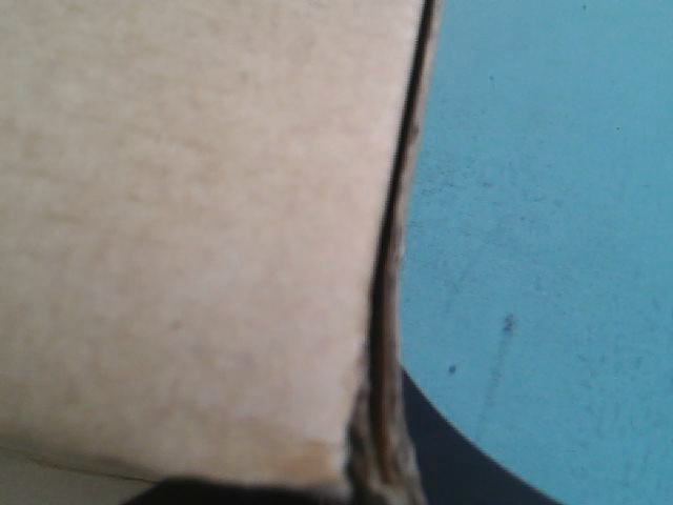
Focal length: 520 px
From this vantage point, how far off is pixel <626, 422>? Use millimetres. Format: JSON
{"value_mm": 252}
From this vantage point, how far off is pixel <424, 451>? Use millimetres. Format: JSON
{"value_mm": 72}
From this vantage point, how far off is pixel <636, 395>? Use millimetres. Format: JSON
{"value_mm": 257}
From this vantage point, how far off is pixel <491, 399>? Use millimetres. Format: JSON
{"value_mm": 249}
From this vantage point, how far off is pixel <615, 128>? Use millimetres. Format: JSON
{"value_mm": 311}
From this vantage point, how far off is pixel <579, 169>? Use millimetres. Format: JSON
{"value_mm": 298}
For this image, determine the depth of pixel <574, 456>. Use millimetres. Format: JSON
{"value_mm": 244}
